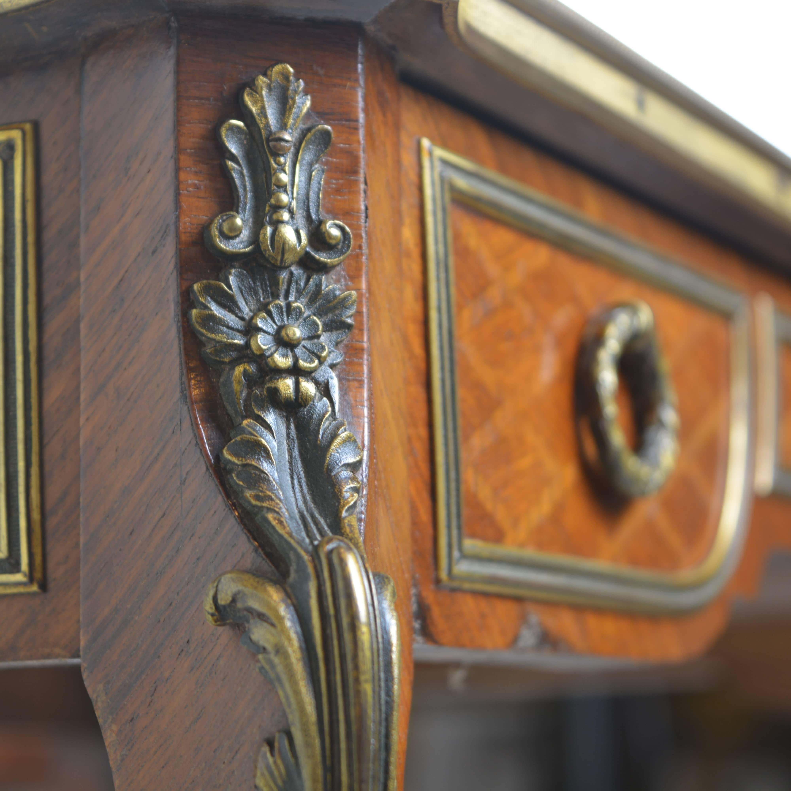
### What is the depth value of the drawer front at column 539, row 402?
about 15.0 in

